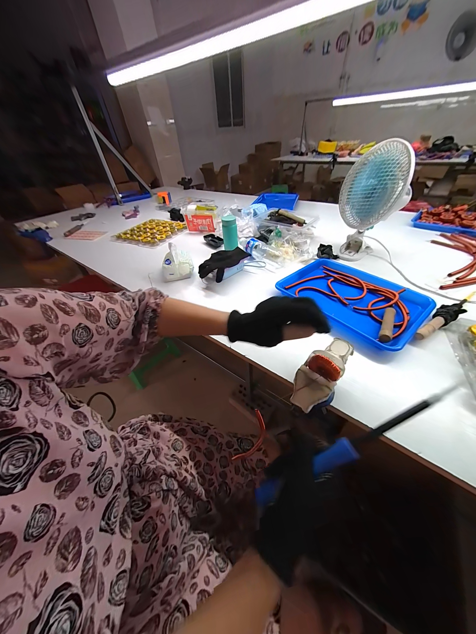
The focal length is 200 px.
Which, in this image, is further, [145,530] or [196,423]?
[196,423]

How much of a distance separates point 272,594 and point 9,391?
303 mm

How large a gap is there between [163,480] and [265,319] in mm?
346

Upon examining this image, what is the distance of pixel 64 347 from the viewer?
213 mm

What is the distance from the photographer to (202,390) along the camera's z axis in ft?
4.039

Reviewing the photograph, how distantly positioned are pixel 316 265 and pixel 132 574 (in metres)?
0.778

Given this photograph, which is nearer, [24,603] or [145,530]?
[24,603]

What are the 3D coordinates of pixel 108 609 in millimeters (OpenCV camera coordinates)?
(-127, 289, 197)

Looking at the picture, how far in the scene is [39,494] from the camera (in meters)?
0.174

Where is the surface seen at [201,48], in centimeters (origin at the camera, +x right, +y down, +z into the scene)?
(-13.2, -96.3, 71.6)

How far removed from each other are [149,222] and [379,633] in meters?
1.709

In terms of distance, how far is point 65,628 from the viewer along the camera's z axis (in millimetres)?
161

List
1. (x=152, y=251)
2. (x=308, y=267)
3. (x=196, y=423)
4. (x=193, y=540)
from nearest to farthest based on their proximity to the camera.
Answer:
(x=193, y=540) → (x=196, y=423) → (x=308, y=267) → (x=152, y=251)

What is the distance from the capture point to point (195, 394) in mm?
1222

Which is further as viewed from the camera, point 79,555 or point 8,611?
point 79,555

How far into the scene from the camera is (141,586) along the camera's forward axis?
0.274 m

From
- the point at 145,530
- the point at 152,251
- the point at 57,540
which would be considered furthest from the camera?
the point at 152,251

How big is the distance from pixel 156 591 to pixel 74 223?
1604 millimetres

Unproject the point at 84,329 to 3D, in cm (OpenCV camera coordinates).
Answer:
(-17.8, 1.5, 23.2)

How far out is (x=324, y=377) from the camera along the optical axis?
0.289 m

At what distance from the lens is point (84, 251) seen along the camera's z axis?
103.5 cm

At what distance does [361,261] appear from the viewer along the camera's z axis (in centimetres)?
72.1

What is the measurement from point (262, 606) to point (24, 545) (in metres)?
0.215
